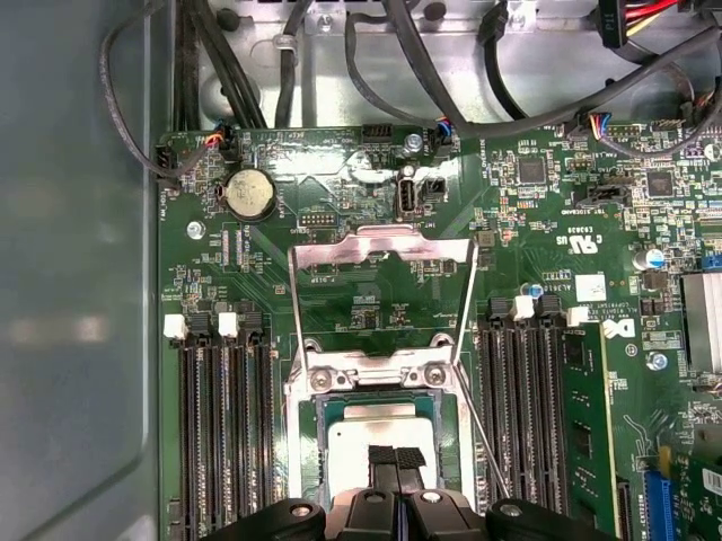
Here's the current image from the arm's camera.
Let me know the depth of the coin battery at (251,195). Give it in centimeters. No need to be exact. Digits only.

19

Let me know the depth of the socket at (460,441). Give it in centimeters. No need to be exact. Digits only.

18

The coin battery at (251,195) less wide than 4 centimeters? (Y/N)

Y

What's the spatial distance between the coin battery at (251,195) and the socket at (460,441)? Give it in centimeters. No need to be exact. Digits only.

13

